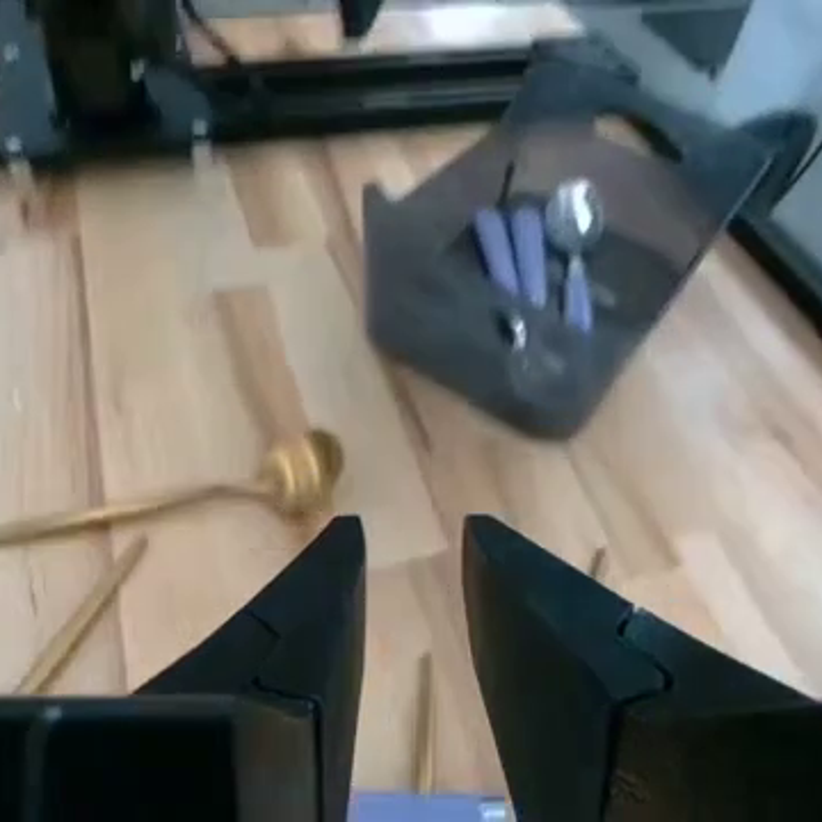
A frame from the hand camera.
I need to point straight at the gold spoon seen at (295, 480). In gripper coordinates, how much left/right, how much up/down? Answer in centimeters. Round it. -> 4 centimeters left; 8 centimeters down
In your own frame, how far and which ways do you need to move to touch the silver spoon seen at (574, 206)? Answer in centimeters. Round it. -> 12 centimeters right; 2 centimeters up; 35 centimeters forward
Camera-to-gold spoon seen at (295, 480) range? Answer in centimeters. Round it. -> 32 centimeters
